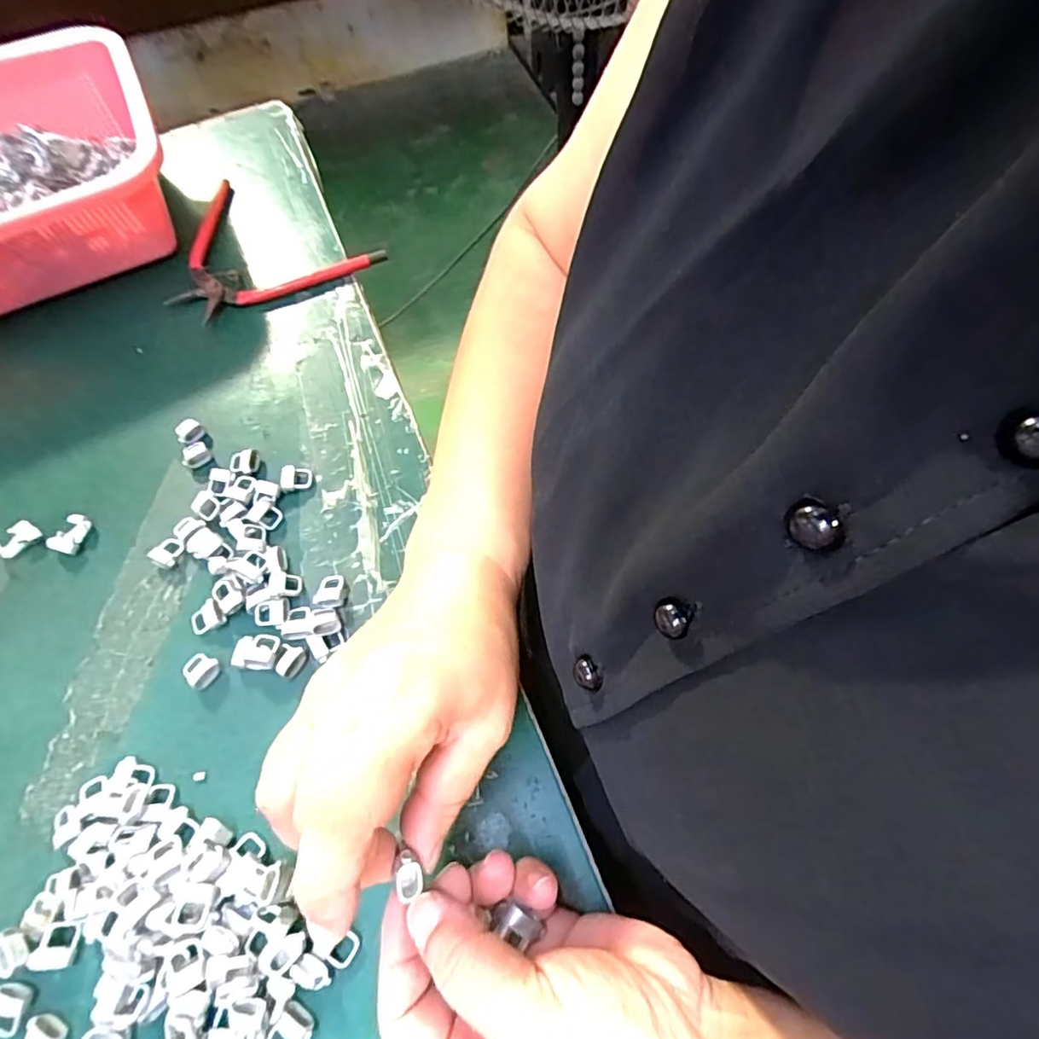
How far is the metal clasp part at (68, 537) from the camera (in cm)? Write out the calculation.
Opposite edges: (87, 517), (55, 552)
Physical size ≈ 2.7 cm
Size in the image = √((87 − 55)² + (552 − 517)²) = 47 px
Focal length ≈ 570 px
Distance = focal length × physical size / size in the image = 570 × 2.7 / 47 = 32.7 cm
